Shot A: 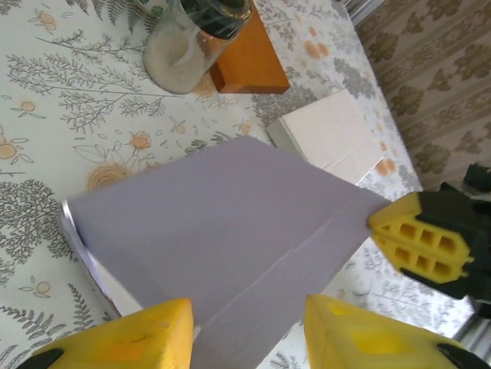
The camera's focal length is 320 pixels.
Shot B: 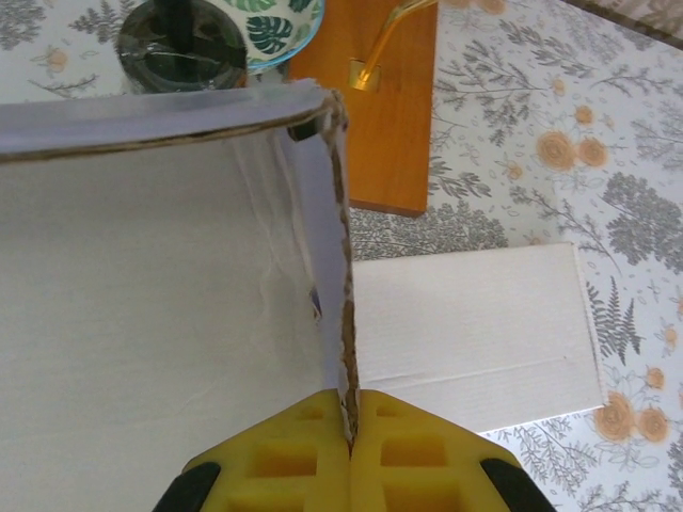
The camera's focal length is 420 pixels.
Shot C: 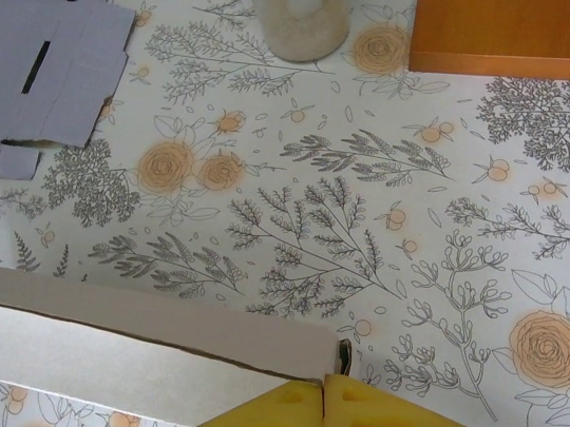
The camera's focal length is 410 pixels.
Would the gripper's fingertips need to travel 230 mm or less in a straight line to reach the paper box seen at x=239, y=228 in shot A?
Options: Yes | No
Yes

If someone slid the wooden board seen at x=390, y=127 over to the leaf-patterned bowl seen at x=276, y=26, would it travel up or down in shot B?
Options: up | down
up

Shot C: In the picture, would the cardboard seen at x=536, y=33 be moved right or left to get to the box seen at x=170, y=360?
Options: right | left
left

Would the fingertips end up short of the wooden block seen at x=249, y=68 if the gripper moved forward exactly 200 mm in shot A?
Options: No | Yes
Yes

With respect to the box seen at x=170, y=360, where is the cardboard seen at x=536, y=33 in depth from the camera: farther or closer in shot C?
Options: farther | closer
farther

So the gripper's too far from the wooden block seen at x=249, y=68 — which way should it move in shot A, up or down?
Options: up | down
up

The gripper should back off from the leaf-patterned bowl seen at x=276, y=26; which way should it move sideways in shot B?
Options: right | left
right

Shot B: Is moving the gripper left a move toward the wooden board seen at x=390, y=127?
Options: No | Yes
No

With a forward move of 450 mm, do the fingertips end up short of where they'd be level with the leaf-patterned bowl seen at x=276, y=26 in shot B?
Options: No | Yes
No

